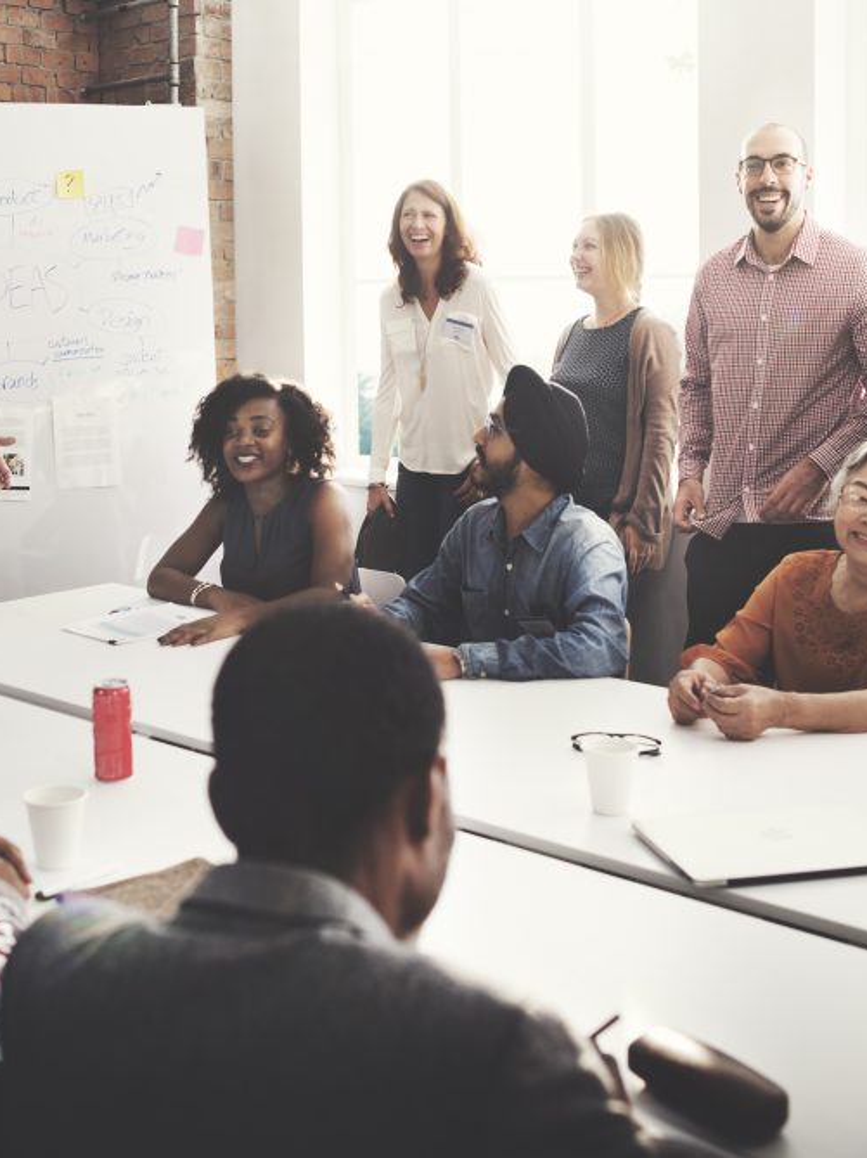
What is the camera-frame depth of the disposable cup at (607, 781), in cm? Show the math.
Edges: (610, 735), (610, 817)
Real size parallel to the image plane ~ 11.8 cm
Size in the image = 817 - 735 = 82 px
Focal length ~ 1410 px
Distance = focal length * real size / size in the image = 1410 * 11.8 / 82 = 202.9 cm
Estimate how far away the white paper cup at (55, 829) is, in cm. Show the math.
Edges: (55, 786), (55, 872)
Real size parallel to the image plane ~ 11.4 cm
Size in the image = 872 - 786 = 86 px
Distance = focal length * real size / size in the image = 1410 * 11.4 / 86 = 186.9 cm
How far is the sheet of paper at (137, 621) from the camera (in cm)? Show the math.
Edges: (75, 634), (208, 612)
Real size parallel to the image plane ~ 32.9 cm
Size in the image = sqrt((208 - 75)**2 + (634 - 612)**2) = 135 px
Distance = focal length * real size / size in the image = 1410 * 32.9 / 135 = 343.6 cm
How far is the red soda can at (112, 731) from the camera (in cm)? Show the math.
Edges: (110, 680), (114, 783)
Real size parallel to the image plane ~ 16.5 cm
Size in the image = sqrt((114 - 110)**2 + (783 - 680)**2) = 103 px
Distance = focal length * real size / size in the image = 1410 * 16.5 / 103 = 225.9 cm
